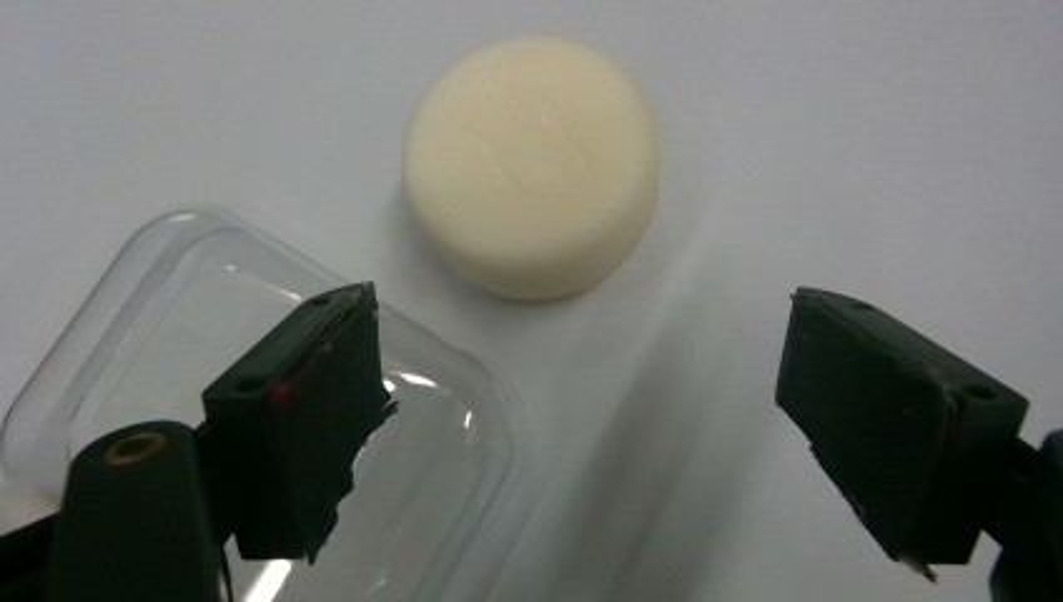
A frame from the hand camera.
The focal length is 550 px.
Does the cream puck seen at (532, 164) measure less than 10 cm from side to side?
yes
